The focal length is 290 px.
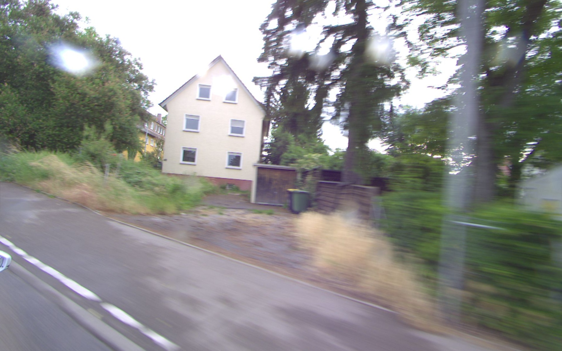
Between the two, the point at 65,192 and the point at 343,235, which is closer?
the point at 343,235

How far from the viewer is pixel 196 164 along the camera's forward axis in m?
24.5

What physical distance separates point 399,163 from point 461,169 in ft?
38.7

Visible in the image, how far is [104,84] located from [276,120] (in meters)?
14.7

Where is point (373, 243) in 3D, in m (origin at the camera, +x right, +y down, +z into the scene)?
(1.56, 0.98, 4.92)

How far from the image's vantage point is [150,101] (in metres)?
21.3

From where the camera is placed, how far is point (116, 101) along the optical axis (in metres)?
16.3

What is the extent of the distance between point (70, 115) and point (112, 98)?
217 centimetres

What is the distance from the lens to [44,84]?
15.7 m

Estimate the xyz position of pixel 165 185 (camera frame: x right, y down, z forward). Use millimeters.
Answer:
(-4438, 94, 10960)

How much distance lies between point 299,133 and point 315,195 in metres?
3.17

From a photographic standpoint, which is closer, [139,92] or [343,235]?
[343,235]

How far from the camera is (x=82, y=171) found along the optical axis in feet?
33.8

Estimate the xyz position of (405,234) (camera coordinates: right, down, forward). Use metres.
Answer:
(1.94, 0.77, 4.54)

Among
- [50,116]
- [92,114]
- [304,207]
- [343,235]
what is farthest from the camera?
[92,114]

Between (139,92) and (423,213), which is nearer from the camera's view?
(423,213)

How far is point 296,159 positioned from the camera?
18845 mm

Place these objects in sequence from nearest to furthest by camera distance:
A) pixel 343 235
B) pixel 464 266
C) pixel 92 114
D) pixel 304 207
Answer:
pixel 343 235, pixel 464 266, pixel 304 207, pixel 92 114

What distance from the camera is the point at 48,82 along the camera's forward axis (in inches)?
631

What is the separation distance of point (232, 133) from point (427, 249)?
82.3ft

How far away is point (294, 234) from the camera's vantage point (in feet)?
25.7

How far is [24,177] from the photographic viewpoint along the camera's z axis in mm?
9904

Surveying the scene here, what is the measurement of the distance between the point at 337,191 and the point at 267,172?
7100 millimetres
